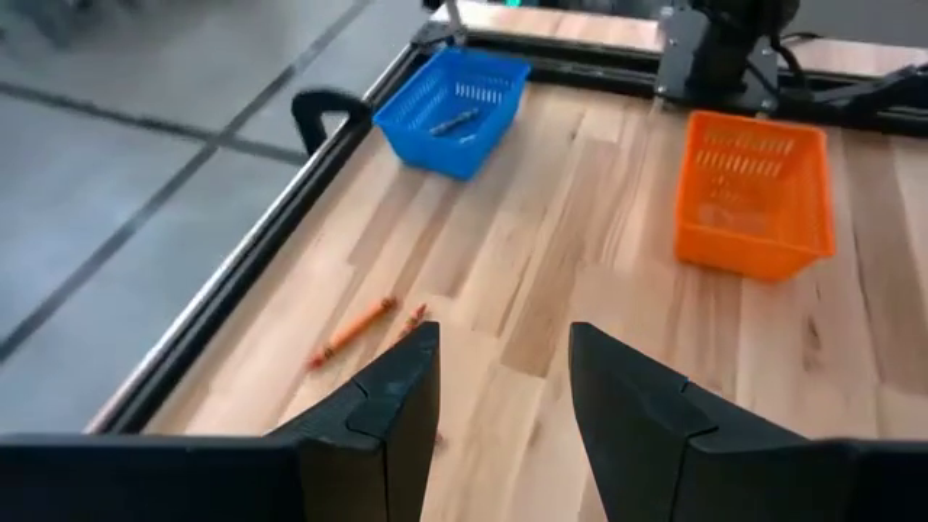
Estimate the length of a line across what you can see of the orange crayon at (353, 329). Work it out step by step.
True size ≈ 8.6 cm
Endpoints: (309, 365), (393, 297)
Apparent size = sqrt((393 - 309)^2 + (365 - 297)^2) = 108 px
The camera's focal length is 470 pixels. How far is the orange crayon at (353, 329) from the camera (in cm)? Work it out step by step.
Distance = focal length * true size / apparent size = 470 * 8.6 / 108 = 37.4 cm
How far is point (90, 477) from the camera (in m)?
0.034
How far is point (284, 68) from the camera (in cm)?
228.2
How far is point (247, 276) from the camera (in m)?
0.424
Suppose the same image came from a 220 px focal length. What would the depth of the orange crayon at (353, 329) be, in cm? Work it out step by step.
Distance = focal length * true size / apparent size = 220 * 8.6 / 108 = 17.5 cm
